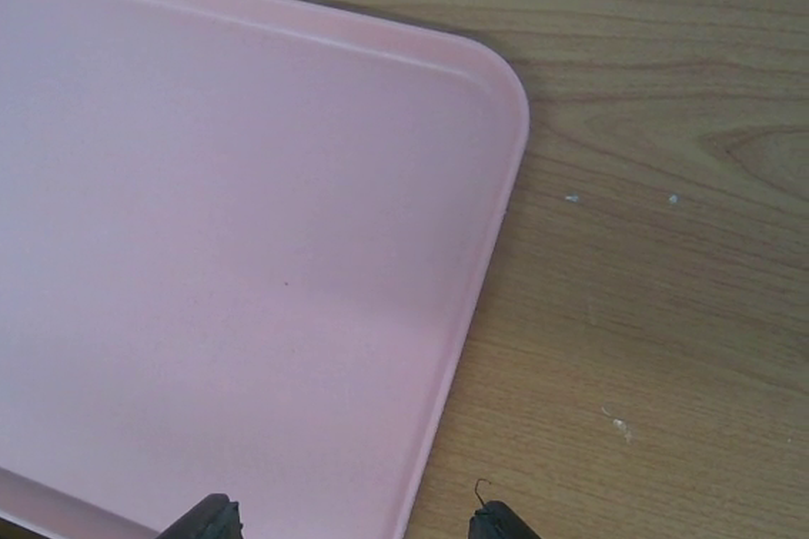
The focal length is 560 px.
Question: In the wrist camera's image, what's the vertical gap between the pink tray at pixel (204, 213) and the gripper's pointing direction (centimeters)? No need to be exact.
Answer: 2 up

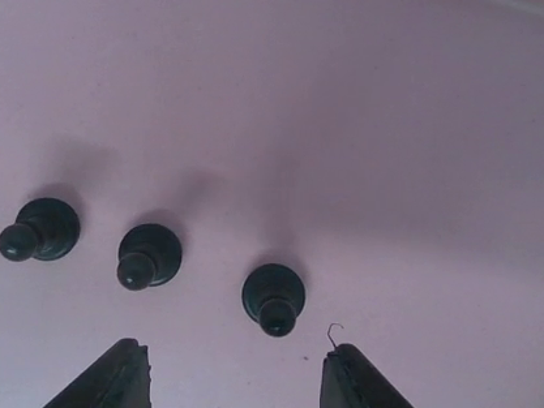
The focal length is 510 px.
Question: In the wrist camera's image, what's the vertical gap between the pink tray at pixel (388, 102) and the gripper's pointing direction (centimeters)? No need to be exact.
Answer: 4 up

